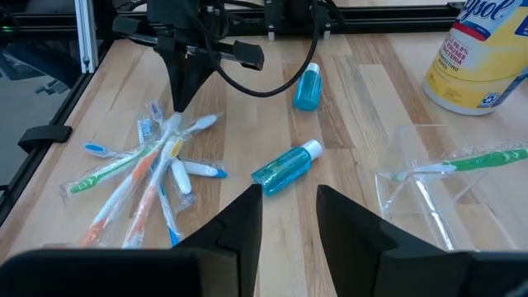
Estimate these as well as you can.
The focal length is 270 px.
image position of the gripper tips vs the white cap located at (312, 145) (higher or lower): lower
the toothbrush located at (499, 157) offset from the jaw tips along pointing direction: 10 cm
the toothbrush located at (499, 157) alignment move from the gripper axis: 18 cm right, then 3 cm down
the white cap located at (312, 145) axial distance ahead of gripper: 21 cm
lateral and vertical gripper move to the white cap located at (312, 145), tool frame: 5 cm right, then 5 cm down
